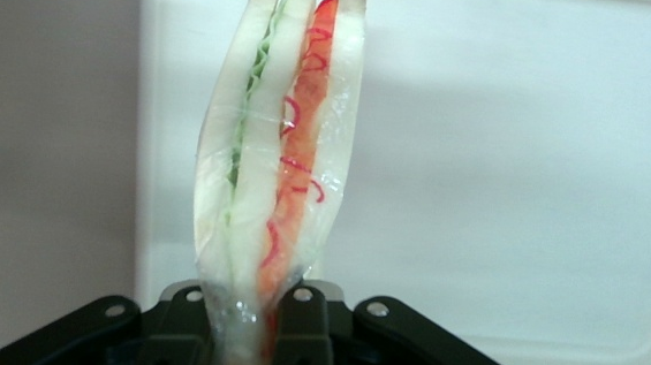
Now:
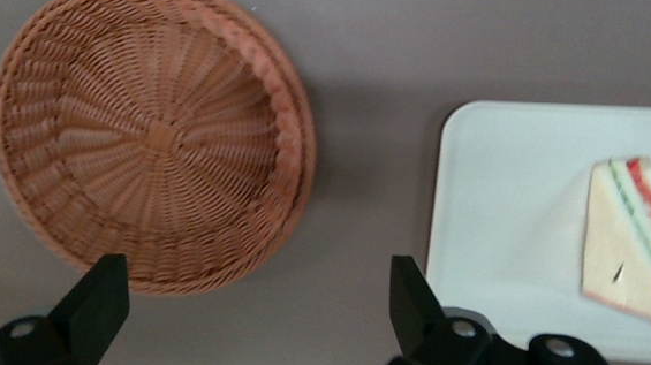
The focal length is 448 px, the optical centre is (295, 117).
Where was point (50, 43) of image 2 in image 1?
out of view
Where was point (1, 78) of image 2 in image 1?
out of view
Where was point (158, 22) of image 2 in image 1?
out of view
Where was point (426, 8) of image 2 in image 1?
out of view
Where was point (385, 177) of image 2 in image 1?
[75, 75]
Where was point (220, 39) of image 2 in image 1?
out of view
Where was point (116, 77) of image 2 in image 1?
out of view
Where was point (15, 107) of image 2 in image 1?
out of view
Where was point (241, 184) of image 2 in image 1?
out of view
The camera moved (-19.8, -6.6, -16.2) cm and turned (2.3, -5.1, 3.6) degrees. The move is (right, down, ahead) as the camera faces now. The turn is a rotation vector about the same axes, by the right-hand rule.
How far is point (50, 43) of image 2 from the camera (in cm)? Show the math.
In image 1: out of view, so can't triangulate
Estimated depth ≈ 39.3 cm
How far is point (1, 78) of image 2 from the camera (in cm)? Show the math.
In image 1: out of view, so can't triangulate
Estimated depth ≈ 38.5 cm
